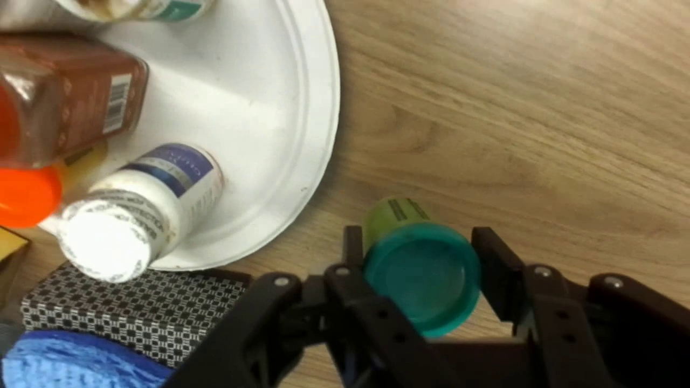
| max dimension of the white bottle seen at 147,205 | 9 cm |
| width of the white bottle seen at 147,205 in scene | 4 cm |
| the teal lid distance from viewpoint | 16 cm |
